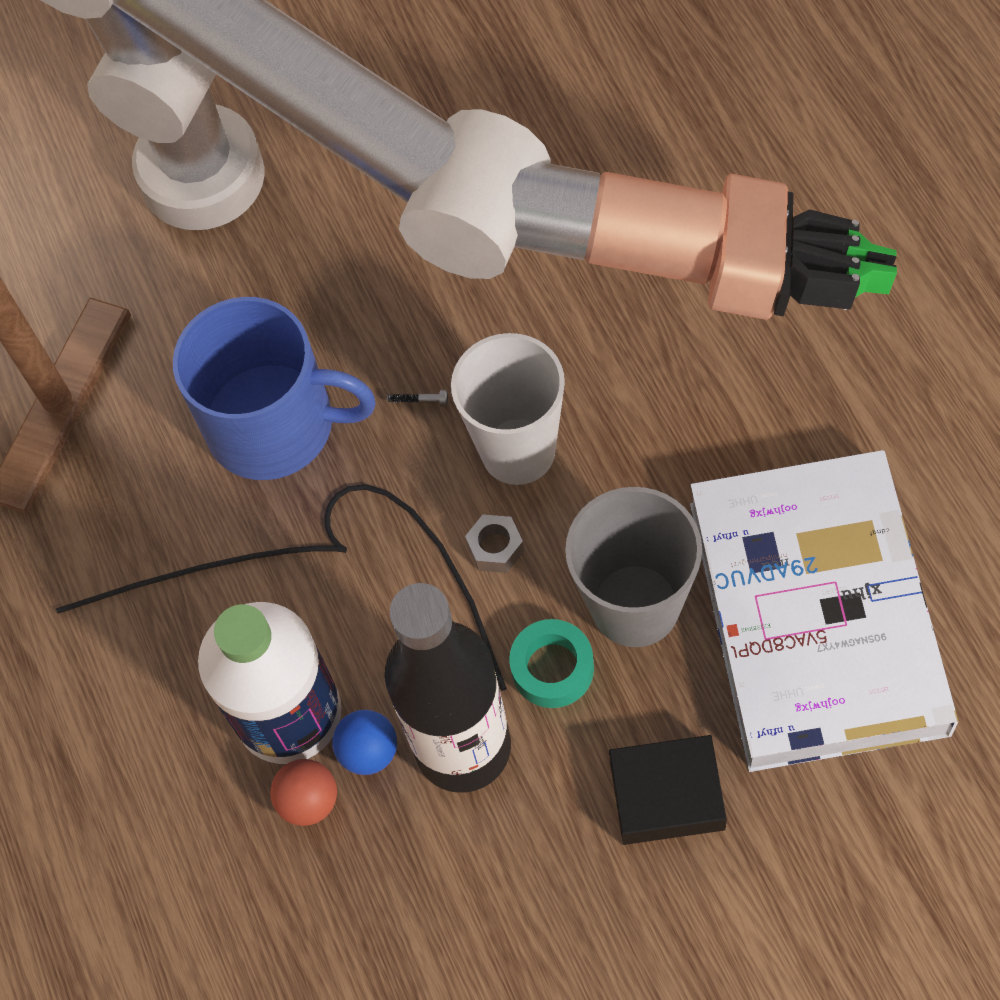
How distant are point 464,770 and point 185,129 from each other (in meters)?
0.454

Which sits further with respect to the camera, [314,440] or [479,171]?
[314,440]

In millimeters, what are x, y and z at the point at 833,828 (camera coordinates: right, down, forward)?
(198, 195, 1119)

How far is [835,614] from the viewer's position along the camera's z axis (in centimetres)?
114.2

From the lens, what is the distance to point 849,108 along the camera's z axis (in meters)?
1.329

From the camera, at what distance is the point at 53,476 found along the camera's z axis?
125.7 centimetres

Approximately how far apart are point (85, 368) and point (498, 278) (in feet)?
0.943

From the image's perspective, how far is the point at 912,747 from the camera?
1.136m

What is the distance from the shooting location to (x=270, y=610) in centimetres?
108.2

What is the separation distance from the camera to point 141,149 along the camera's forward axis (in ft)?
4.325

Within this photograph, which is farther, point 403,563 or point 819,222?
point 403,563

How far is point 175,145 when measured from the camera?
49.74 inches

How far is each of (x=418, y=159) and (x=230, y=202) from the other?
261 mm

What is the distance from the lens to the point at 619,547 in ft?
3.843

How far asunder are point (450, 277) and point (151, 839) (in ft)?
1.407

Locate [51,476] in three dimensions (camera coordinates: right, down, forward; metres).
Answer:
(-0.300, -0.016, 1.257)

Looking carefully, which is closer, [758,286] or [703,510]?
[758,286]
